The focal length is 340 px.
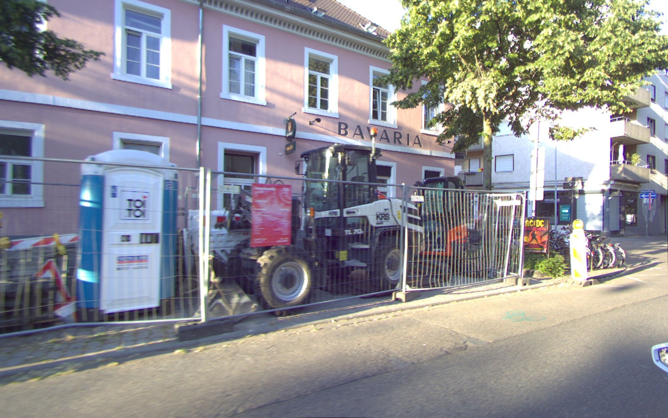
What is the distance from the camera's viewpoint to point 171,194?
5.23 metres

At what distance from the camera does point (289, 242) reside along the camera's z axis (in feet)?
17.1

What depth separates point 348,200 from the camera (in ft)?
18.9

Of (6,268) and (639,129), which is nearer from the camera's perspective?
(6,268)

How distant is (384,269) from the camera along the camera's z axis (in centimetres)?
642

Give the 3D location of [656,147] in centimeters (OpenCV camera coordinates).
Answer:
(2796, -534, 2993)

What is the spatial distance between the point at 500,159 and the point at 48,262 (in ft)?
101

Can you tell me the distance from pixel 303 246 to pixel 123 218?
2640 mm

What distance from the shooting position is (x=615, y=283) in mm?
7902

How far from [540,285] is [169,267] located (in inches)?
294

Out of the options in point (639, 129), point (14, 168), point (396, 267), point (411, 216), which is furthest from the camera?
point (639, 129)

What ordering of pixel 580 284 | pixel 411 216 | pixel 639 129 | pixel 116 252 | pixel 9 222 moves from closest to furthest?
pixel 116 252 < pixel 411 216 < pixel 580 284 < pixel 9 222 < pixel 639 129

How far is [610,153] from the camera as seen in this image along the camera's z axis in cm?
2743

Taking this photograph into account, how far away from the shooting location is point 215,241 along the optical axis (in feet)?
22.4

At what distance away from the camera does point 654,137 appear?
97.6 feet

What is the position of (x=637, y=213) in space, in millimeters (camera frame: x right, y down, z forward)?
(24511, 152, 27876)

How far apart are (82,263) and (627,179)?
34.6 m

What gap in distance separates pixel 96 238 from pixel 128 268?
55cm

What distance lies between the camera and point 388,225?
6.49m

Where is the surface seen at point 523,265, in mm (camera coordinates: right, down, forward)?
(4903, 1368, 8991)

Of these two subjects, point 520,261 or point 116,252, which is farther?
point 520,261

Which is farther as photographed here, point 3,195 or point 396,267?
point 3,195

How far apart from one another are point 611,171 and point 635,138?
4.78 metres
